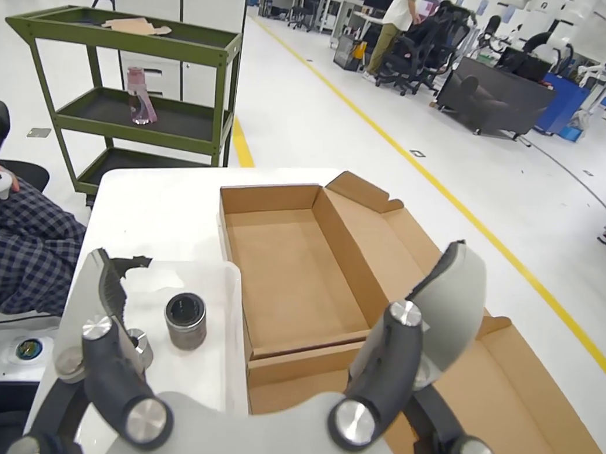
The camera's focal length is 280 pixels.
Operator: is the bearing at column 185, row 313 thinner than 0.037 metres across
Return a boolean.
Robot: false
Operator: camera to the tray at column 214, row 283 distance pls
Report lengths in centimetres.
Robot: About 39 centimetres from the camera.
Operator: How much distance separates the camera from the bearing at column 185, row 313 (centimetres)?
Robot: Looks like 36 centimetres.
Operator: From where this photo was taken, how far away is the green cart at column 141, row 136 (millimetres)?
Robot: The depth is 1021 millimetres.
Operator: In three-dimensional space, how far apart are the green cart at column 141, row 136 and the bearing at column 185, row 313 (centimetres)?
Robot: Approximately 88 centimetres.
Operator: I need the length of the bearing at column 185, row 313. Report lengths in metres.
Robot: Roughly 0.08 metres.
